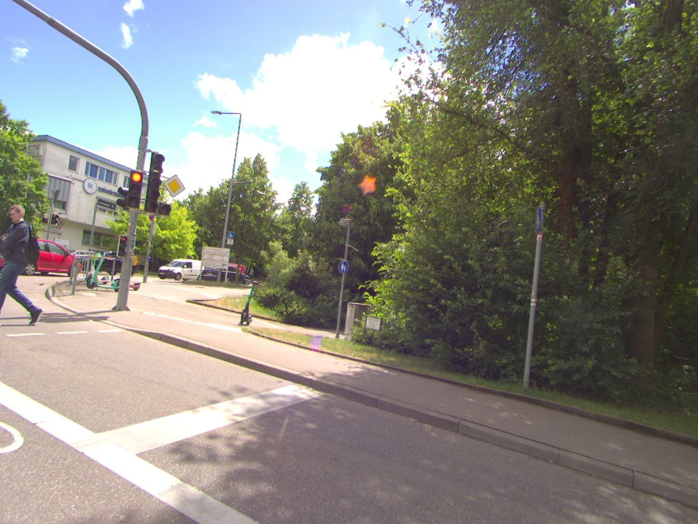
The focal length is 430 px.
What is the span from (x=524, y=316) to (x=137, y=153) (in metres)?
8.87

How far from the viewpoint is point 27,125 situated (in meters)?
31.4

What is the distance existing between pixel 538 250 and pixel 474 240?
1195 mm

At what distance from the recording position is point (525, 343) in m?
8.52

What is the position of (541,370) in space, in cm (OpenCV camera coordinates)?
(345, 189, 793)

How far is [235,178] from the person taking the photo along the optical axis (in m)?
28.4

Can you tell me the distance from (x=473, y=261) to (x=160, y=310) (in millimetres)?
7895

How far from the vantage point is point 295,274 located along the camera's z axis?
67.6ft

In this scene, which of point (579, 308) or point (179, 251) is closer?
point (579, 308)

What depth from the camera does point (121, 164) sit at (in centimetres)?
4415

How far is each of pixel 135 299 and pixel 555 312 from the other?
11.1 m

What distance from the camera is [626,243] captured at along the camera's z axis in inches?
335

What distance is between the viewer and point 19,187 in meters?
29.6

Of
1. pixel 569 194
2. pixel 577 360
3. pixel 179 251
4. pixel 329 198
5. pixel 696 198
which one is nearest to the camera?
pixel 577 360

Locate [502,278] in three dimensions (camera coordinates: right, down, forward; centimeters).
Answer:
(278, 30, 803)

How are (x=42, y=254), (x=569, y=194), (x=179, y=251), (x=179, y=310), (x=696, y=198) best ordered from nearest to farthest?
(x=42, y=254), (x=696, y=198), (x=569, y=194), (x=179, y=310), (x=179, y=251)

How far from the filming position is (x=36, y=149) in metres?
37.1

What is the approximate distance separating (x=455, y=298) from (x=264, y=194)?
69.5 feet

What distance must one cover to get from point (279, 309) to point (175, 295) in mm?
4513

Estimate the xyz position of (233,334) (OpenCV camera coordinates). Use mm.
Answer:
(-2496, 1507, 9101)

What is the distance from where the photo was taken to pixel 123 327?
7931mm

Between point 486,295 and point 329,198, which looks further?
point 329,198
